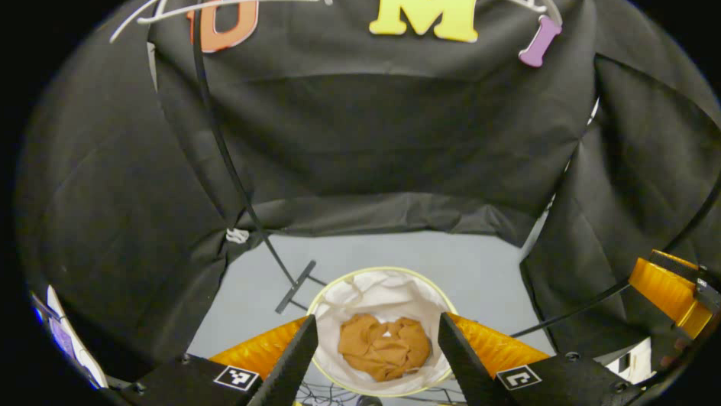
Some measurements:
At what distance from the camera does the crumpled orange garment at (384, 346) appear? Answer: about 60.3 cm
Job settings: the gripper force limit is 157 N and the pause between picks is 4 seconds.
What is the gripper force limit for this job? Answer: 157 N
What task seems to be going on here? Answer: The gripper seems to be handling a cloth item at a round container.
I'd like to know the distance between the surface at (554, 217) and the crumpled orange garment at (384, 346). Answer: about 90.5 cm
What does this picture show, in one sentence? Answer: A robot gripper's view of a crumpled orange-brown cloth inside a round, white-lined container, with black fabric draped behind it.
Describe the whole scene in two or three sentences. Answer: A round, white-lined container with a yellowish rim holds a crumpled orange-brown cloth and sits on a light grey surface between two dark gripper fingers with orange parts. Black fabric is draped around the back and sides of the space. Colourful letters, including a yellow M, hang along the top, and dark cables run down on either side.
